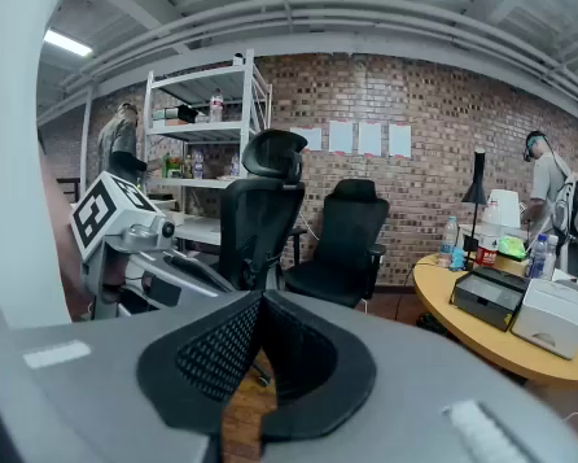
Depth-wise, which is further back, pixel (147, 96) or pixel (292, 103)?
Pixel (292, 103)
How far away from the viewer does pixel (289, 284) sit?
About 122 centimetres
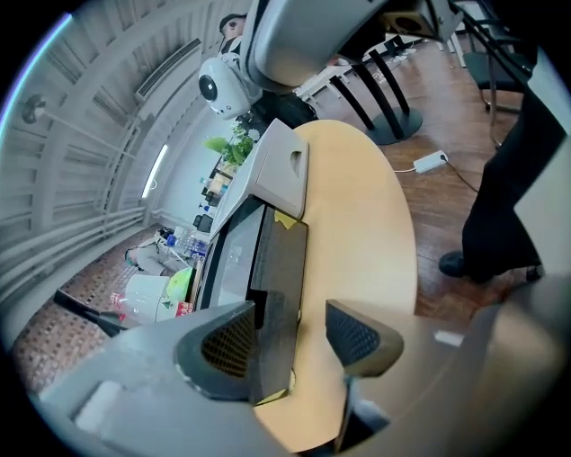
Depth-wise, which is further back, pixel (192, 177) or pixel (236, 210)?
Pixel (192, 177)
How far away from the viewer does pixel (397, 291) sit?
About 7 centimetres
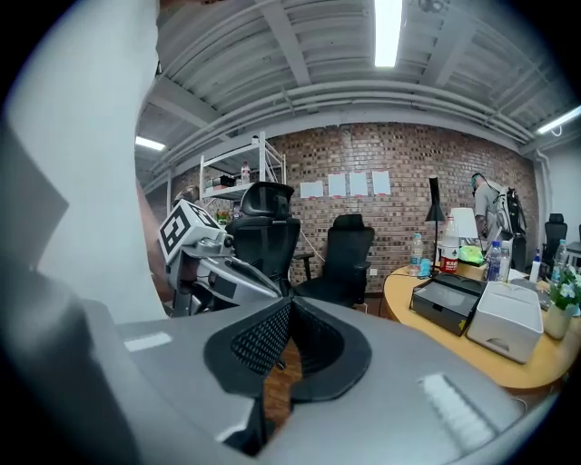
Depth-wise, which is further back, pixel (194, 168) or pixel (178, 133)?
Pixel (194, 168)
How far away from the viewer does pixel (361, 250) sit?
About 121 centimetres
